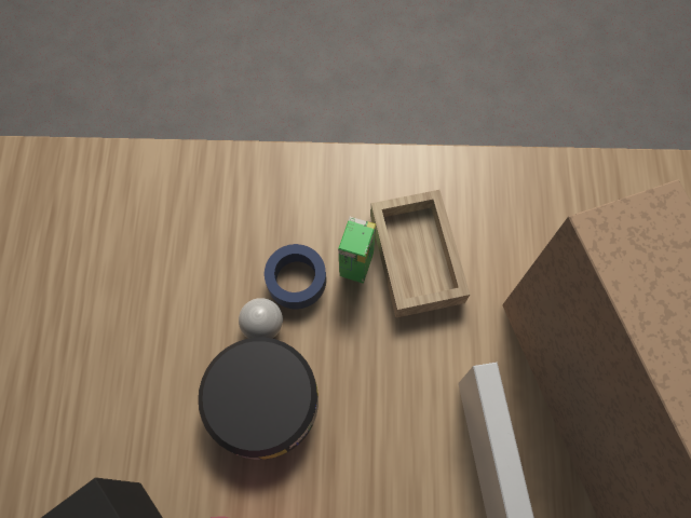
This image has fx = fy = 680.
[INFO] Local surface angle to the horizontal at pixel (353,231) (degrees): 0°
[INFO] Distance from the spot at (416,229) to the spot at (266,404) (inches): 7.3 inches
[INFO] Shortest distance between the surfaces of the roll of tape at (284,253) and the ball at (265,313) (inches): 0.2 inches
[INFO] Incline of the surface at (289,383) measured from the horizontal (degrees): 0°
